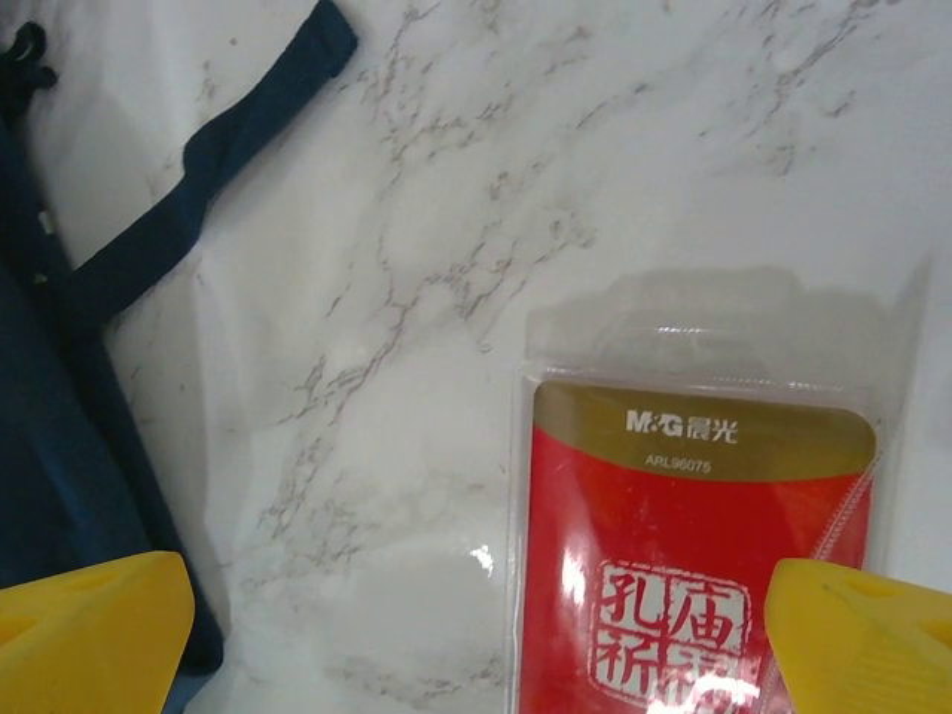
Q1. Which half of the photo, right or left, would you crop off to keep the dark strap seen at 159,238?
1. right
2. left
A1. 1. right

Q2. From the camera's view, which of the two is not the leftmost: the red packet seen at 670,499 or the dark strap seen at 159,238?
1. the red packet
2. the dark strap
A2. 1. the red packet

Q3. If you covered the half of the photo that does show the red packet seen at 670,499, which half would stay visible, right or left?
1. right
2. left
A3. 2. left

